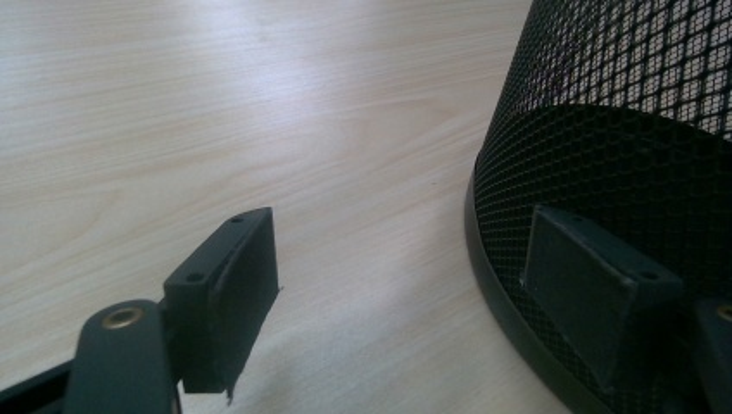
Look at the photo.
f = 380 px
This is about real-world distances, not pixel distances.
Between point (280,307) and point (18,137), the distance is 153 mm.
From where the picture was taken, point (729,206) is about 73 mm away.
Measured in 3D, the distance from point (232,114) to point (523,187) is 155 mm.
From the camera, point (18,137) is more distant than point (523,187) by 45 mm.
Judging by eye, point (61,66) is 215 mm from the camera.
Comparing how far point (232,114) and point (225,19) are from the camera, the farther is point (225,19).
